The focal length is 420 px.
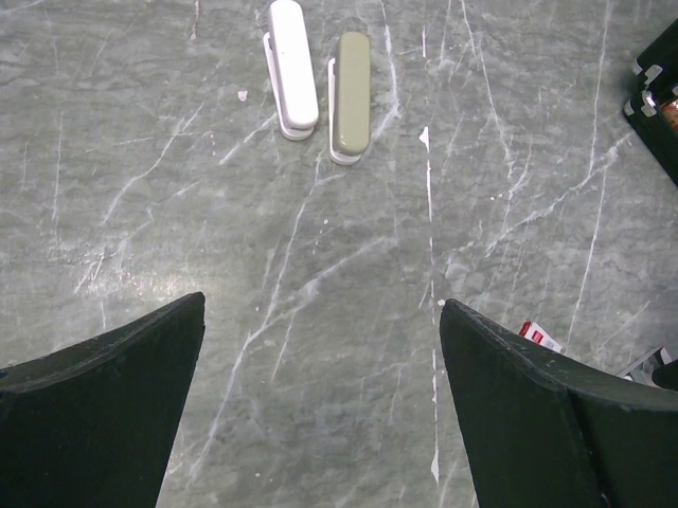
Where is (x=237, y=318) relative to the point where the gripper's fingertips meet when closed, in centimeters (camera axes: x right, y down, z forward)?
(-7.4, 3.1, 18.2)

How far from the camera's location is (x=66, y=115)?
32.7cm

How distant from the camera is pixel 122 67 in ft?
1.133

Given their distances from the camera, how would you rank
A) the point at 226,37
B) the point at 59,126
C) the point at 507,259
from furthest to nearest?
the point at 507,259 → the point at 226,37 → the point at 59,126

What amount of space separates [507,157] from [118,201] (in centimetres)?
36.9

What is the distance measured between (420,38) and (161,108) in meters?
0.268

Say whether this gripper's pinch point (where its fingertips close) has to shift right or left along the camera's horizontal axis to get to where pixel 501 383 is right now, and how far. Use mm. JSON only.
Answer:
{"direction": "right", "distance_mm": 43}

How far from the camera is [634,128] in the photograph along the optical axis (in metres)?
0.480

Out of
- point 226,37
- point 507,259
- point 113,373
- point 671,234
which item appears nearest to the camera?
point 113,373

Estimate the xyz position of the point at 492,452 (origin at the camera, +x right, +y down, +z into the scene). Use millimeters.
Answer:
(37, 47, 98)

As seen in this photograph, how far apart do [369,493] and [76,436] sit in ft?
1.004

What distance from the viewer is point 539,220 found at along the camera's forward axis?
422 millimetres

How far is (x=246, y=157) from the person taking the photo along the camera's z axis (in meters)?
0.358

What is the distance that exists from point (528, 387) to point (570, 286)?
0.391 meters

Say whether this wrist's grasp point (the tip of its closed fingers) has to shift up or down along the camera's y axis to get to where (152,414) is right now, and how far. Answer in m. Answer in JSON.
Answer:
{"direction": "down", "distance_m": 0.024}

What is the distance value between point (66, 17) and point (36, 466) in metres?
0.400

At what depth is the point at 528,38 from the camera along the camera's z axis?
466mm

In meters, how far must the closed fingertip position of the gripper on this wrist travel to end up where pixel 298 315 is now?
0.198

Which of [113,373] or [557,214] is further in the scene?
[557,214]

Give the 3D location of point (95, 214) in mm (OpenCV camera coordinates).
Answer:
(-188, -33, 319)

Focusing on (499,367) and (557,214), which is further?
(557,214)

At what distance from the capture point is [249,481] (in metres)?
0.311

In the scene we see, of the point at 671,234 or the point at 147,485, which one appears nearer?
the point at 147,485

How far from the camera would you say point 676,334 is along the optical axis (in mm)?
438

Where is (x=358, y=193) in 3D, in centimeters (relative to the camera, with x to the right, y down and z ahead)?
(1.9, -5.8, 37.7)

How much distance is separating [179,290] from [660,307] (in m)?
0.485

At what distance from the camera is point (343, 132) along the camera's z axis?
343mm
